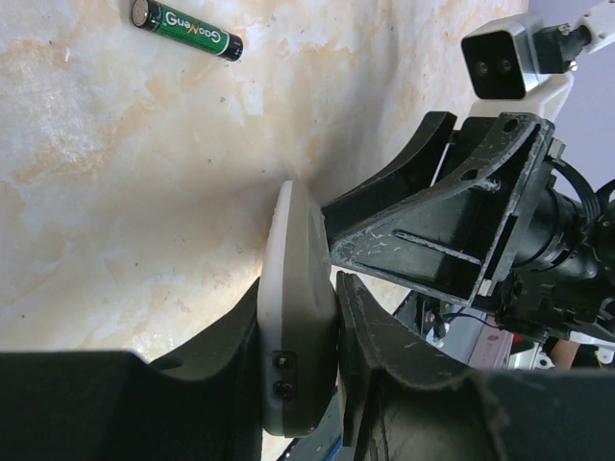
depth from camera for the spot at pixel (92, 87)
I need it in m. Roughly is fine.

0.13

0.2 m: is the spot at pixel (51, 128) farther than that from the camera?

no

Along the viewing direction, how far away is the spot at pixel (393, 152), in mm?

324

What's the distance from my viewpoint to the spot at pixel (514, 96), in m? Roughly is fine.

0.24

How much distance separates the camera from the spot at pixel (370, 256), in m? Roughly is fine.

0.21

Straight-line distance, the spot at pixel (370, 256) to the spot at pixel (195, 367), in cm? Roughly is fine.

14

